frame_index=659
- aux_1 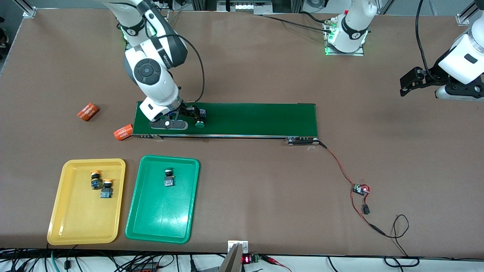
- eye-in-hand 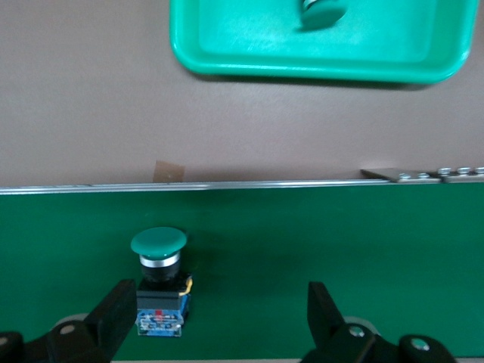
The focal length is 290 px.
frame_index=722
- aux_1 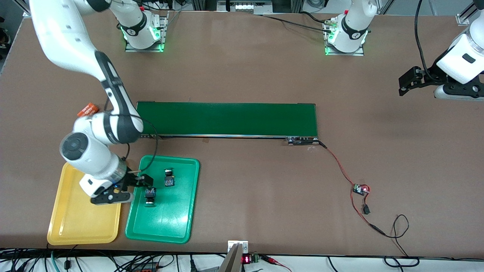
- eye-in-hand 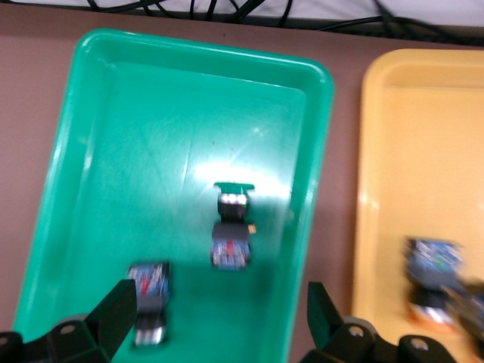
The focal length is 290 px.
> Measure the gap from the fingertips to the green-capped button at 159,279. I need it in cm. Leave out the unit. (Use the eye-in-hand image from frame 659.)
6.9
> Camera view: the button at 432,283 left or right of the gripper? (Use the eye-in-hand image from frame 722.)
right
